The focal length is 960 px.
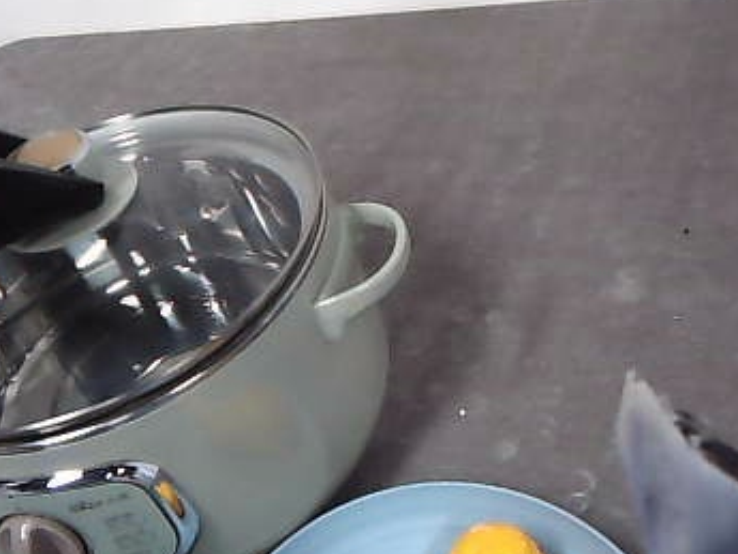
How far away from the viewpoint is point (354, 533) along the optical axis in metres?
0.453

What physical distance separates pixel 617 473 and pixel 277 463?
161mm

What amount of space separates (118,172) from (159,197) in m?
0.074

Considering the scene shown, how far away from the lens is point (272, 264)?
20.78 inches

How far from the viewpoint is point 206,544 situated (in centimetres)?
42.3

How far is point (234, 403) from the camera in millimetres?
398

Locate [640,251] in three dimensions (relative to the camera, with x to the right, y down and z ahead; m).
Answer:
(0.156, -0.015, 0.569)

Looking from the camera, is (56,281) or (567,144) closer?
(56,281)

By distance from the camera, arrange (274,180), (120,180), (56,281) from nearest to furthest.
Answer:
(120,180)
(274,180)
(56,281)

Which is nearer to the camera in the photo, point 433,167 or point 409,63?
point 433,167

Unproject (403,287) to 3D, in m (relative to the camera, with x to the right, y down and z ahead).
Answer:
(0.021, 0.007, 0.598)

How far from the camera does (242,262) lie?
1.768 ft

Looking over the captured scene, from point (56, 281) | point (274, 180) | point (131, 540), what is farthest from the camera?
point (56, 281)

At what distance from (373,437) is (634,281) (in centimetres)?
17.2

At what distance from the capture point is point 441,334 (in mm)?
560

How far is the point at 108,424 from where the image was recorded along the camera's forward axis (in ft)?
1.234

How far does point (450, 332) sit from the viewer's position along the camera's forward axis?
560mm

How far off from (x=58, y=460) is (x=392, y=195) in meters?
0.347

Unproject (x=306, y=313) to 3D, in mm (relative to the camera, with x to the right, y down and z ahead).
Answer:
(-27, 16, 416)

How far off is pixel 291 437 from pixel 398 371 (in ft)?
0.430

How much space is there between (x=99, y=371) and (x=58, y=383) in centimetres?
2.5

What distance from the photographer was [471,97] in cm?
73.6
